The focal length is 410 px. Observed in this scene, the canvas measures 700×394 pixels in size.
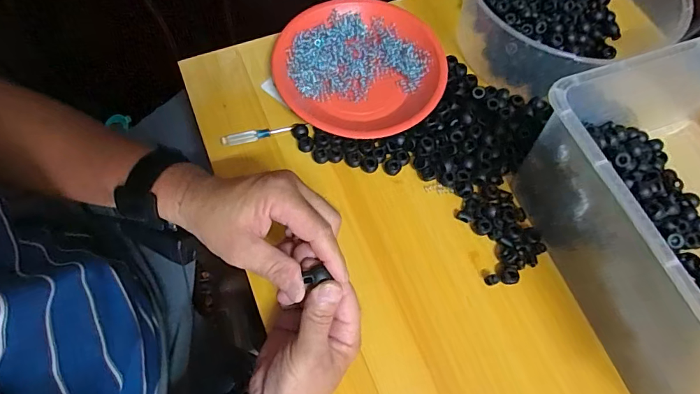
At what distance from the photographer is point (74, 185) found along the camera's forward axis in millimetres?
314

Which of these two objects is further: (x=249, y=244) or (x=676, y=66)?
(x=676, y=66)

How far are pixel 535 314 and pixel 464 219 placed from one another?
4.29 inches

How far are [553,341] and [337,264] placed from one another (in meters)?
0.231

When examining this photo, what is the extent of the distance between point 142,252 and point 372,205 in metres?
0.284

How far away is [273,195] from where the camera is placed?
30.0cm

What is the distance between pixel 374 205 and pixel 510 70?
238 mm

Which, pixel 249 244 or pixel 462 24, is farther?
pixel 462 24

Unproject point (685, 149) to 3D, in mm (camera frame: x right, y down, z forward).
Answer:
(368, -53, 486)

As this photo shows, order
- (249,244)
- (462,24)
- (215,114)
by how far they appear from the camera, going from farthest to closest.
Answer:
(462,24) > (215,114) > (249,244)

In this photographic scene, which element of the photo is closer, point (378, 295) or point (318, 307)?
point (318, 307)

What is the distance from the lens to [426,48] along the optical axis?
49.4 cm

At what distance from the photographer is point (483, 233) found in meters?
0.428

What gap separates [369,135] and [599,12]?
325 mm

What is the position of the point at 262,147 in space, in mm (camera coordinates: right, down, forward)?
(-98, -56, 449)

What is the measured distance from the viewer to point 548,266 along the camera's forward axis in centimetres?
42.2

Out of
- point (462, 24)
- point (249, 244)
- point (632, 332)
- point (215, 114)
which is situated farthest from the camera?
point (462, 24)

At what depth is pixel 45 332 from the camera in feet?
0.832

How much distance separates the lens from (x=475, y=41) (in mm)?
536

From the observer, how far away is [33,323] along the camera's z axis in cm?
24.5

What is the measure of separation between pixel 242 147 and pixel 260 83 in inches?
3.43

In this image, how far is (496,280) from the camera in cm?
40.6

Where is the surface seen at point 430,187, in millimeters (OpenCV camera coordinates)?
(84, -10, 445)
